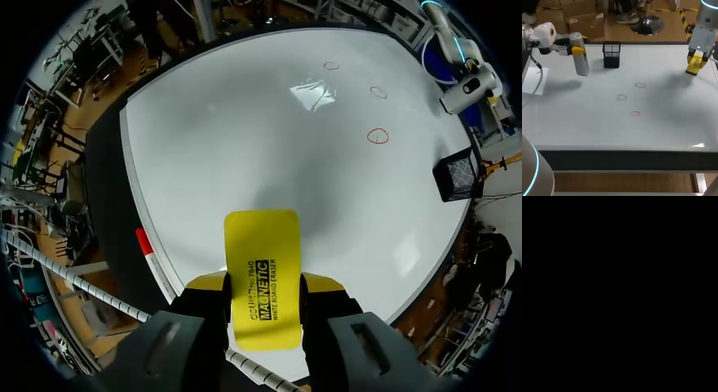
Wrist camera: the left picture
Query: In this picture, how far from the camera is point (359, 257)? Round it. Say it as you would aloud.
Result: Eighteen centimetres.
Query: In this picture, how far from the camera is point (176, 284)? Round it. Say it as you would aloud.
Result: Eighteen centimetres.
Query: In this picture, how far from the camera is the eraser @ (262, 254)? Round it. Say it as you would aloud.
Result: Ten centimetres.
